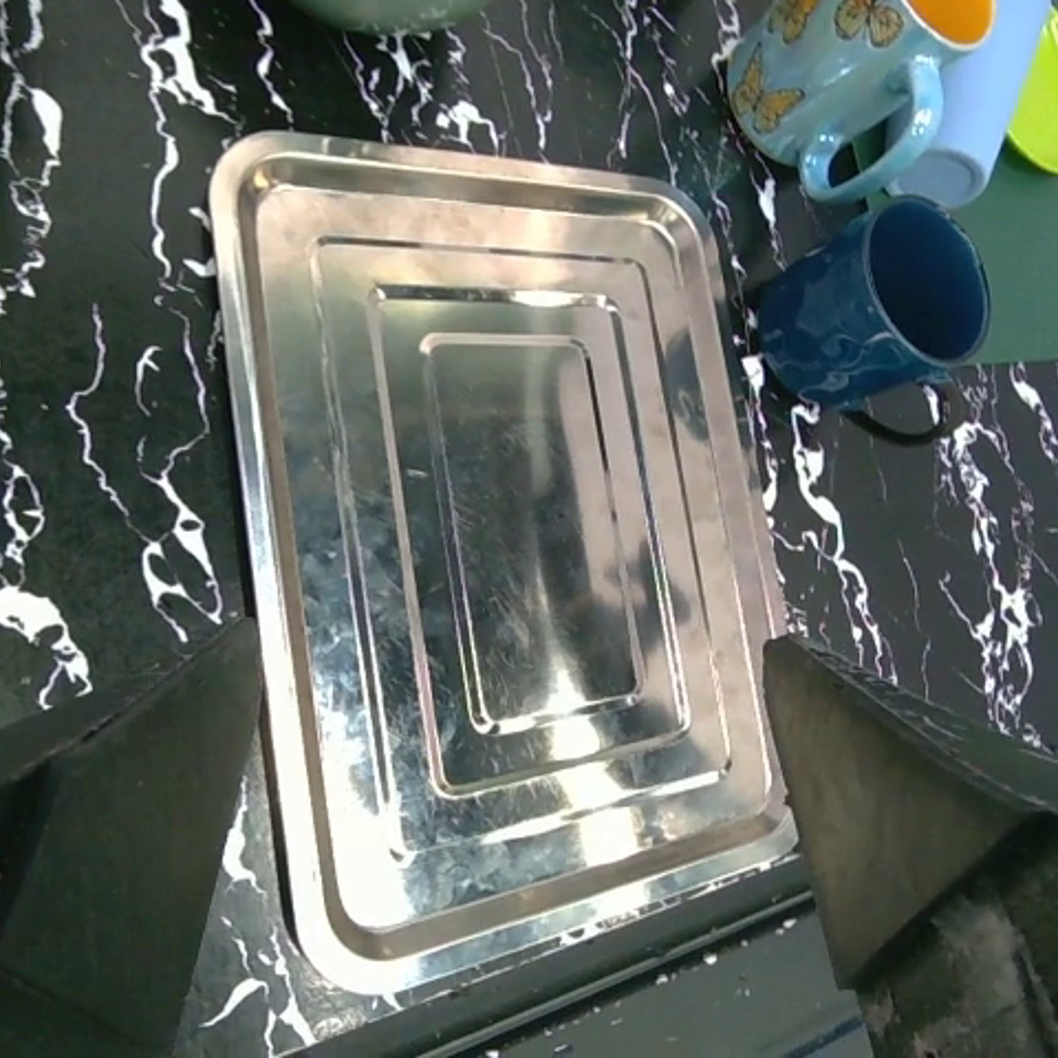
Q: If a camera held a short fixed distance away must tile images to capture a whole object, which of the dark blue mug seen at 869,336 or the steel tray seen at 512,563 would need more tiles?
A: the steel tray
Q: If a marble started at the light blue mug seen at 821,71 and rolled straight toward the left edge of the photo, would it cross the photo's centre line?
A: yes
Q: If a robot planned a grasp for the dark blue mug seen at 869,336 assuming it was the size of the steel tray seen at 512,563, would it overestimate or underestimate the object's width?
A: overestimate
Q: Which of the dark blue mug seen at 869,336 or the light blue mug seen at 821,71 leaves more empty space between itself and the top of the image?
A: the dark blue mug
